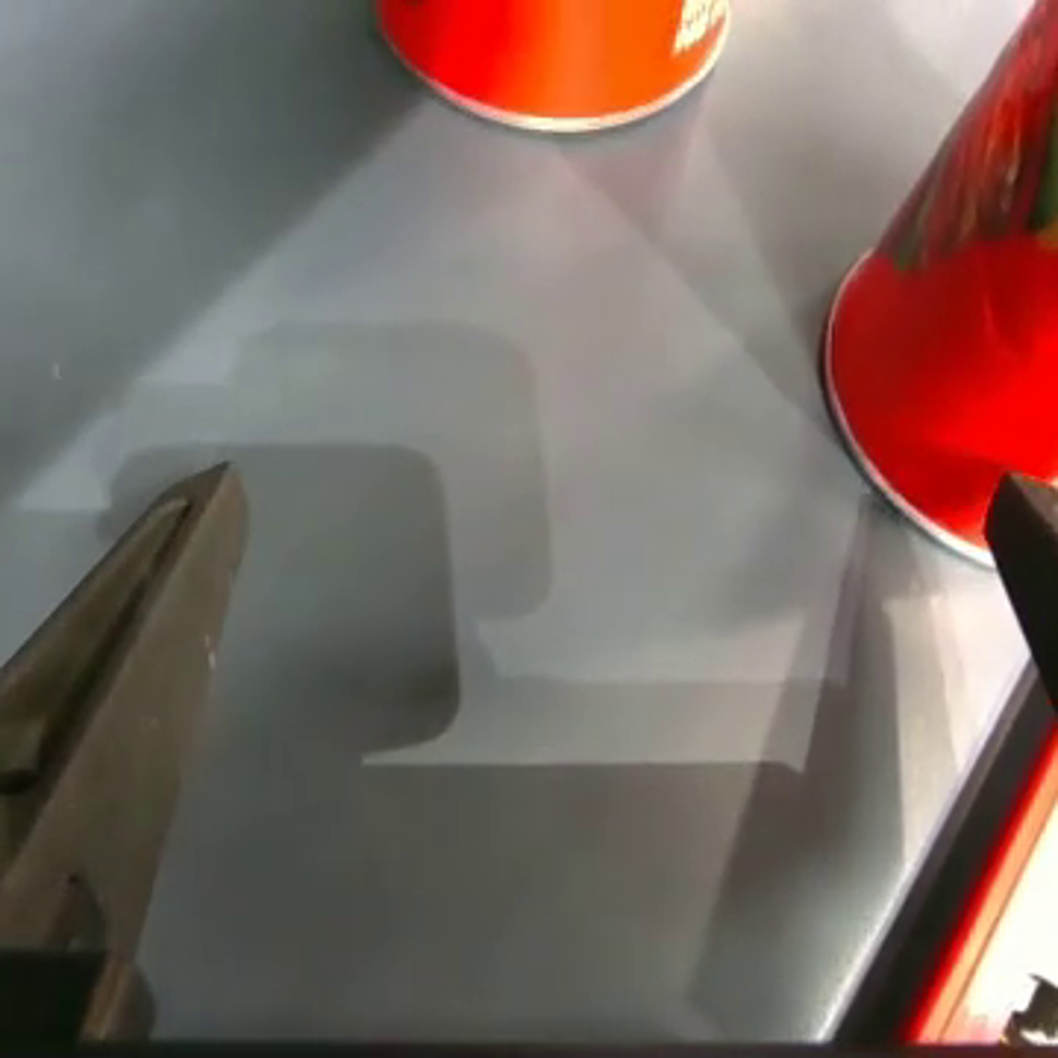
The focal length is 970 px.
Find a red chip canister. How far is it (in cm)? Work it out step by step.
Position in the image: (548, 63)
Edges: (409, 66), (709, 66)
Size in the image = 709 - 409 = 300 px
Actual size: about 5.3 cm
Depth = focal length * actual size / size in the image = 970 * 5.3 / 300 = 17.1 cm
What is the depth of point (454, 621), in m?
0.141
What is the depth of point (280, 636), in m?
0.139
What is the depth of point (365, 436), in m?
0.151
